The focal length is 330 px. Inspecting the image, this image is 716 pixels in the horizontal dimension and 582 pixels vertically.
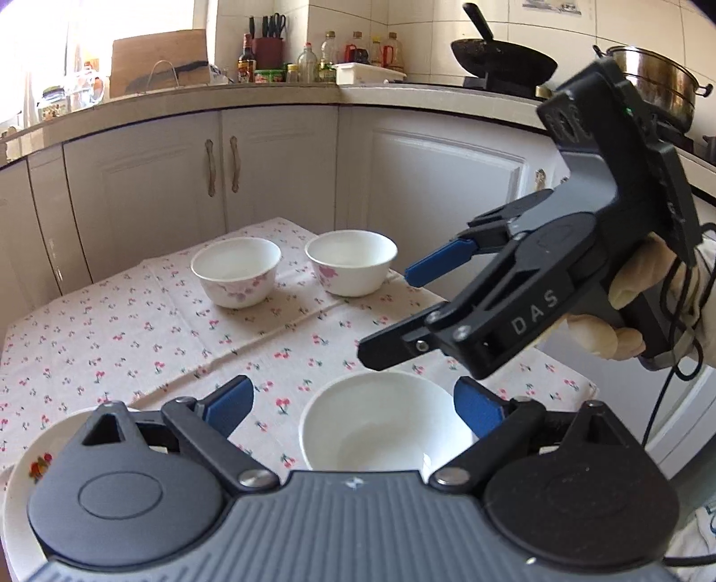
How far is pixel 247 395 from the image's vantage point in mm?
131

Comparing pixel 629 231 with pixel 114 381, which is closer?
pixel 629 231

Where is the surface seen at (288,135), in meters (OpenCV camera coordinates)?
(-0.177, -0.442, 0.805)

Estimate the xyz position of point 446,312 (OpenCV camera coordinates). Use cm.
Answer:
(3.6, 0.5, 12.9)

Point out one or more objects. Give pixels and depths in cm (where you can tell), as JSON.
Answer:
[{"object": "wok", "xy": [500, 56], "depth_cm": 59.7}, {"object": "steel pot", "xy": [648, 85]}]

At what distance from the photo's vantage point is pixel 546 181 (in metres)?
0.563

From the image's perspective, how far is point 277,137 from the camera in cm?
78.6

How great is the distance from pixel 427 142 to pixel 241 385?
763 mm

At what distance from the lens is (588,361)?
0.602 meters

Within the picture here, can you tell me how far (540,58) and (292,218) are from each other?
2.732 feet

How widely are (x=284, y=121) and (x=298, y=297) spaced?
609 millimetres

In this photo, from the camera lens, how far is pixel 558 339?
64.9 cm

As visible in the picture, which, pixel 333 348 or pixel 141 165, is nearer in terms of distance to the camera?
pixel 333 348

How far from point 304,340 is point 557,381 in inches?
10.63

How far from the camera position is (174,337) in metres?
0.332

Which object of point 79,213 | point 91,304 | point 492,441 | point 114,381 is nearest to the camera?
point 492,441

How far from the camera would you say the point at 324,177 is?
0.965 metres

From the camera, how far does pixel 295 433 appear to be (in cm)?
24.7
